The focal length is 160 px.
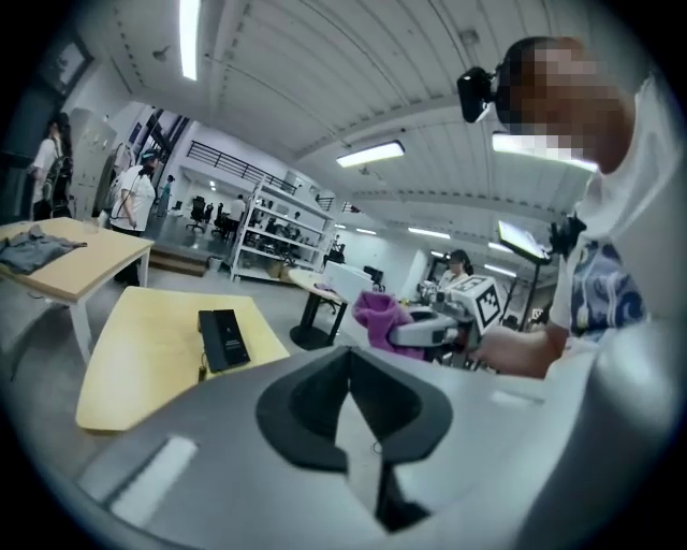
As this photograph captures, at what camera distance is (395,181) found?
114.32 inches

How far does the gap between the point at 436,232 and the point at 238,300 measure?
4.323 metres

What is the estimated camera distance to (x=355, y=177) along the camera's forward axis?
3.380 m

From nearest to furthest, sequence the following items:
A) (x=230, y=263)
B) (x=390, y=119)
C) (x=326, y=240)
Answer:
(x=390, y=119) < (x=230, y=263) < (x=326, y=240)

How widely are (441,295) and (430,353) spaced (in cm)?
10.5

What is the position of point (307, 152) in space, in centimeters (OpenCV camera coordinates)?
(-71.0, -223.0, 271.9)

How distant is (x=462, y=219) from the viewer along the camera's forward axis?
3.174 metres

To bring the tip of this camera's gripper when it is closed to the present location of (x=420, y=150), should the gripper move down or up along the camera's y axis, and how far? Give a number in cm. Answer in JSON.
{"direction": "up", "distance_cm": 166.7}

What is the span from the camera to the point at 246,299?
2.500 ft

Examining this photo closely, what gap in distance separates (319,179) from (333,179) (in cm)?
38.2

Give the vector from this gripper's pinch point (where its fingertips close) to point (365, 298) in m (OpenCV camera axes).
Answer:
(0.023, -0.007, 0.124)

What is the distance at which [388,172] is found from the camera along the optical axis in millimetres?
2712

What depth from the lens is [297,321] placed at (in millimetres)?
2227

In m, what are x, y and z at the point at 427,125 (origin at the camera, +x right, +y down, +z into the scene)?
(0.951, -1.614, 1.364)

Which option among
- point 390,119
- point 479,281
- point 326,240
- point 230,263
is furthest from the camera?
point 326,240

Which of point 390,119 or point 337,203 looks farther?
point 337,203

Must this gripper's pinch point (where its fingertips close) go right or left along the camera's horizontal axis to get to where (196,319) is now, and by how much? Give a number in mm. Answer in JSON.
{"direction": "left", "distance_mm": 553}

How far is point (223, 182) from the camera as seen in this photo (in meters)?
6.154

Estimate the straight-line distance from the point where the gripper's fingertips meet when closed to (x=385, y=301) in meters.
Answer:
0.120

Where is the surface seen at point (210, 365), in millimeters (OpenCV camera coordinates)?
(-340, 253, 305)

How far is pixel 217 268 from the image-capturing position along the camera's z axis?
2.618 m

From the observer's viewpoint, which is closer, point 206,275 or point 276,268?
point 206,275

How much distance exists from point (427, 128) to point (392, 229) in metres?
3.830

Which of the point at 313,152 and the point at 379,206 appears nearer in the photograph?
the point at 313,152

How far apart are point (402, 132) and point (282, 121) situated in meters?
1.917

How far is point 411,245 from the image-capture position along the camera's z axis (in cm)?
501.4

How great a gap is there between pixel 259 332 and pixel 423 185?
3.281 meters
